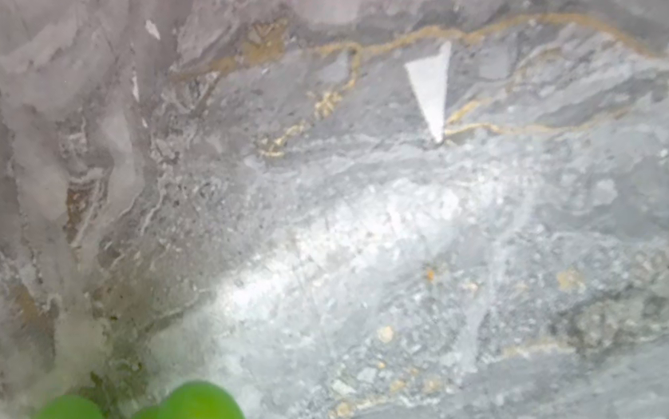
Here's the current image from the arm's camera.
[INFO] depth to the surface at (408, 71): 0.12 m.
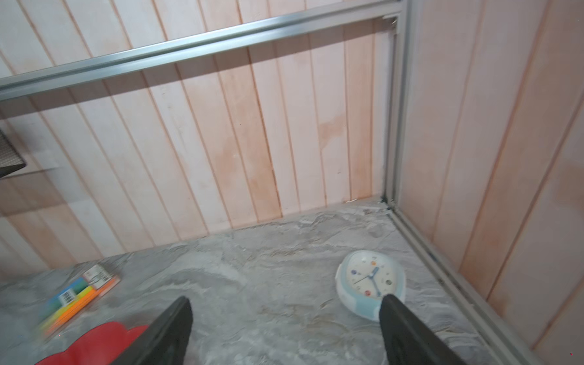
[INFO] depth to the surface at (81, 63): 0.37 m.
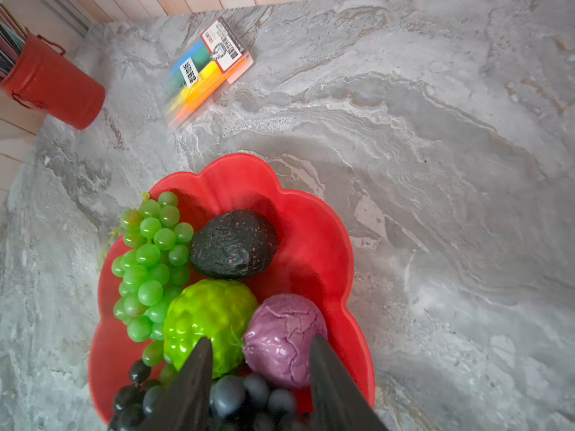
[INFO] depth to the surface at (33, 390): 0.30 m.
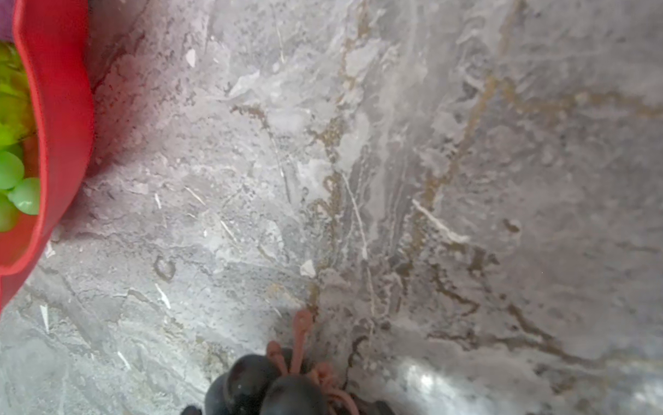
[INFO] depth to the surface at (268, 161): 0.13 m.
